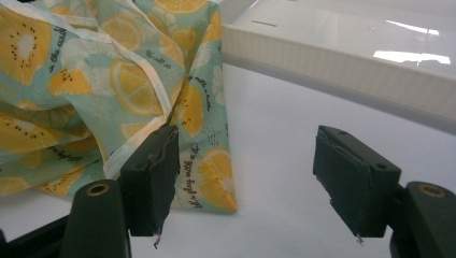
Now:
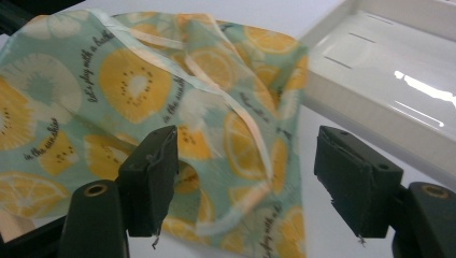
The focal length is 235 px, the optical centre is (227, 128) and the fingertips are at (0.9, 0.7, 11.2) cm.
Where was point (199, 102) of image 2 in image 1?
[80, 46]
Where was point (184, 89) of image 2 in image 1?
[65, 37]
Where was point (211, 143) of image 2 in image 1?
[93, 81]
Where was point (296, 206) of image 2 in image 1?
[218, 148]
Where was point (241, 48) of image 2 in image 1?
[153, 16]
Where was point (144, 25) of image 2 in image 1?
[59, 7]
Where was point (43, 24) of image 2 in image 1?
out of view
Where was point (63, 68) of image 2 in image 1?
out of view
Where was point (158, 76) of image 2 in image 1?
[40, 30]
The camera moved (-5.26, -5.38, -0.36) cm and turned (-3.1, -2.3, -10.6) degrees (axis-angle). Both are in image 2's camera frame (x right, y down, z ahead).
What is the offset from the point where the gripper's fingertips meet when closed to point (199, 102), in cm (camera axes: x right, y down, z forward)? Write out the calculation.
Same point in image 1: (80, 46)
Lens distortion: small
With the camera's turn undone = (80, 46) rotated by (3.1, 2.3, 10.6) degrees = (108, 9)
Disparity in y = 9 − 102 = -93 px
Pixels from centre = 9 − 128 = -119 px
Depth = (focal length × move down − pixels from centre × move ahead) ÷ disparity = (235 × (-5.38) − (-119) × (-0.36)) ÷ (-93) = (-1264.3 − 42.84) ÷ (-93) = -1307.14 ÷ (-93) = 14.1 cm
Right of the camera = (x − centre x) × depth ÷ focal length = (199 − 227) × 14.1 ÷ 235 = -1.7 cm
Down from the camera = (y − centre y) × depth ÷ focal length = (102 − 128) × 14.1 ÷ 235 = -1.6 cm
From the fingertips = (right, down, depth) − fingertips = (-1.7, -1.6, 14.1) − (0.9, 0.7, 11.2) = (-2.6, -2.3, 2.9) cm
Between the fingers? no
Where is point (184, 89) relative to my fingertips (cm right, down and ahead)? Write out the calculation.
Same point in image 1: (65, 37)
Lens distortion: small
With the camera's turn undone = (65, 37) rotated by (3.1, 2.3, 10.6) degrees = (95, -3)
Disparity in y = -3 − 89 = -92 px
Pixels from centre = -3 − 128 = -131 px
Depth = (focal length × move down − pixels from centre × move ahead) ÷ disparity = (235 × (-5.38) − (-131) × (-0.36)) ÷ (-92) = (-1264.3 − 47.16) ÷ (-92) = -1311.46 ÷ (-92) = 14.3 cm
Right of the camera = (x − centre x) × depth ÷ focal length = (184 − 227) × 14.3 ÷ 235 = -2.6 cm
Down from the camera = (y − centre y) × depth ÷ focal length = (89 − 128) × 14.3 ÷ 235 = -2.4 cm
From the fingertips = (right, down, depth) − fingertips = (-2.6, -2.4, 14.3) − (0.9, 0.7, 11.2) = (-3.5, -3.1, 3.1) cm
Between the fingers? no
